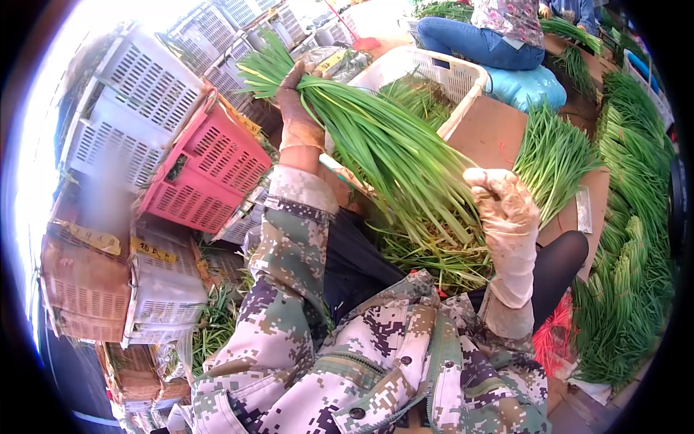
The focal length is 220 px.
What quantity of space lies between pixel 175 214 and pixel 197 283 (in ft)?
0.84

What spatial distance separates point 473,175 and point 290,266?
0.872 feet

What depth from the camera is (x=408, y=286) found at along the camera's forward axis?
43.2 centimetres

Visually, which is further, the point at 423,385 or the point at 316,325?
the point at 316,325

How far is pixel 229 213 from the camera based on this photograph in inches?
30.21

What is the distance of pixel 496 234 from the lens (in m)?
0.20

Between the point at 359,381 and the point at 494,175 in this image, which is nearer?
the point at 359,381

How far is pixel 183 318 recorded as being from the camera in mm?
609

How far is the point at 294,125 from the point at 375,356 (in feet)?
1.07

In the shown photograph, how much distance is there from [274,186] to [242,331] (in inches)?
8.00

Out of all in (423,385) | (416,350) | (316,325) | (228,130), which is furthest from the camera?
(228,130)

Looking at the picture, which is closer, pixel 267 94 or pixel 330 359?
pixel 330 359

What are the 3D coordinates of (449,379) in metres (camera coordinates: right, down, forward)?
(0.113, 0.186, 0.173)

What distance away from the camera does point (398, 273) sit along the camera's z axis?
0.44m

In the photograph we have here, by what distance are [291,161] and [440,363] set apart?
339mm

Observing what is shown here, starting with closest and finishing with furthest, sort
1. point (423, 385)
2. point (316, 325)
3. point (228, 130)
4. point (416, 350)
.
point (423, 385)
point (416, 350)
point (316, 325)
point (228, 130)

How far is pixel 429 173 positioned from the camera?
27.8 centimetres

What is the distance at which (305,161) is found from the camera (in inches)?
12.36

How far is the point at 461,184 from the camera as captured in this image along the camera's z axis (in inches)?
10.79

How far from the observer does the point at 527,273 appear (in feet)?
0.61

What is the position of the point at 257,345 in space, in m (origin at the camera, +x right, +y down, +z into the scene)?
(-0.094, 0.142, 0.188)

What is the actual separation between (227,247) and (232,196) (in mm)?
375

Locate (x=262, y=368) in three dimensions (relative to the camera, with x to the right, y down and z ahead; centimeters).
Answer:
(-8.8, 16.5, 17.7)
